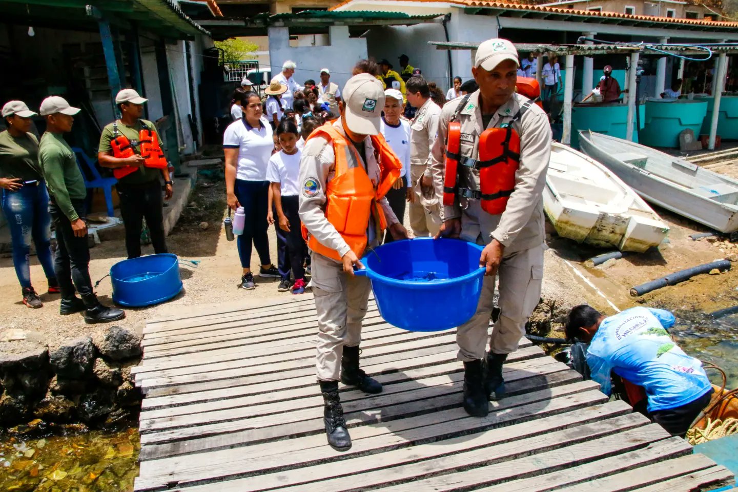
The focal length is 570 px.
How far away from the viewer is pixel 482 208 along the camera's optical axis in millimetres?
3047

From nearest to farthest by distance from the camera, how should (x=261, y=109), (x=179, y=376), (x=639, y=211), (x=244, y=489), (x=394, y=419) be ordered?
(x=244, y=489) → (x=394, y=419) → (x=179, y=376) → (x=261, y=109) → (x=639, y=211)

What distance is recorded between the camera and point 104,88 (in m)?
9.20

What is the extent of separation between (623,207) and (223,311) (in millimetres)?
6378

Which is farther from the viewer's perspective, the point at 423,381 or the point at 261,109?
the point at 261,109

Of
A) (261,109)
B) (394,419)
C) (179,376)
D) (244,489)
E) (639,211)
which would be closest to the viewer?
(244,489)

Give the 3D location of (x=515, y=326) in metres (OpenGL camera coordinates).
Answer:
(0.82, -0.45, -3.17)

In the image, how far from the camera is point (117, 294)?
531 cm

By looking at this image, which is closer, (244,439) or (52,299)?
(244,439)

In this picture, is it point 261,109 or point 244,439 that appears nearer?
point 244,439

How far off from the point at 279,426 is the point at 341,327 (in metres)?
0.73

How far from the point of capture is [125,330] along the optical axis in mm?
4887

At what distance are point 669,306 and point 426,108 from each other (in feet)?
14.8

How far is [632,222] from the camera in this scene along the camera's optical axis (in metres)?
8.11

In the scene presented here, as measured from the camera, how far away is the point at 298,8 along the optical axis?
2352 centimetres

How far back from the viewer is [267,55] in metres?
34.1

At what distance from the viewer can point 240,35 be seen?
52.0 ft

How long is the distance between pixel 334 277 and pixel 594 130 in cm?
1255

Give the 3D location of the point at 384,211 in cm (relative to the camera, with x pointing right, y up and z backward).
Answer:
(9, 19, -323)

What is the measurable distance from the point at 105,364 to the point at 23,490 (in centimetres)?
110

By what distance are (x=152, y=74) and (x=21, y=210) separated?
7.13 m

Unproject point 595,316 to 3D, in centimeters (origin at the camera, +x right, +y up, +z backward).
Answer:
(159, -50, -400)

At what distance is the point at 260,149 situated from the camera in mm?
5438
